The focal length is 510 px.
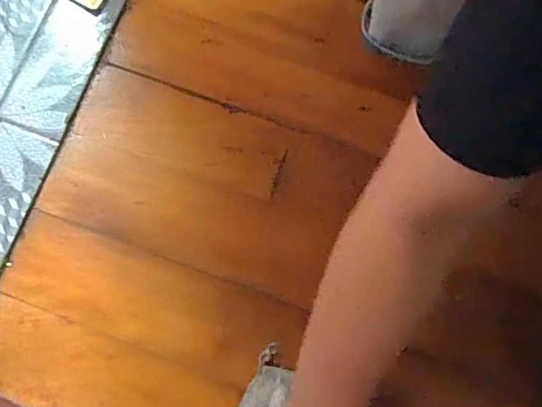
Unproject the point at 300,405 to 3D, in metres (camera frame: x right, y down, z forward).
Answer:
(0.019, 0.146, 0.390)

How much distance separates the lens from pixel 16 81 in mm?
516

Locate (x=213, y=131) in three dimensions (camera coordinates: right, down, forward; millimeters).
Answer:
(-64, -80, 554)

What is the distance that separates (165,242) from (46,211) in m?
0.130

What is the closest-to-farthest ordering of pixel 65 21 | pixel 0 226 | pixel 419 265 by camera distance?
1. pixel 419 265
2. pixel 0 226
3. pixel 65 21

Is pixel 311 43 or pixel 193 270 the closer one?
pixel 193 270

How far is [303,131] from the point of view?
56.6cm

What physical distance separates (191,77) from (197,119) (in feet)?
0.170

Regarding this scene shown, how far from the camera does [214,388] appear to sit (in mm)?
498

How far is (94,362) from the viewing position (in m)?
0.484

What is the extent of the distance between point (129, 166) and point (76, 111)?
0.086 m

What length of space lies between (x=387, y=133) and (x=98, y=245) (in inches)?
12.91

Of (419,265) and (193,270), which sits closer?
(419,265)

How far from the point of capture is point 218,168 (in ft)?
1.792

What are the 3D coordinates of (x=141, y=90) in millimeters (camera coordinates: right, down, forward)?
(-145, -127, 548)

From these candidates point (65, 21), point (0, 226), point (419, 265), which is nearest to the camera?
point (419, 265)

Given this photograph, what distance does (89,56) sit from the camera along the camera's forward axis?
539 mm

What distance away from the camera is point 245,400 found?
1.626 ft

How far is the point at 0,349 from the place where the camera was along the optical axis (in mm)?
468

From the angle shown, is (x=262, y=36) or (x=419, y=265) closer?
(x=419, y=265)

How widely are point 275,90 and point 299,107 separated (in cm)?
3.3

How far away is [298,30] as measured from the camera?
0.599 meters

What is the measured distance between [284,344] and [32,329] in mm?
249
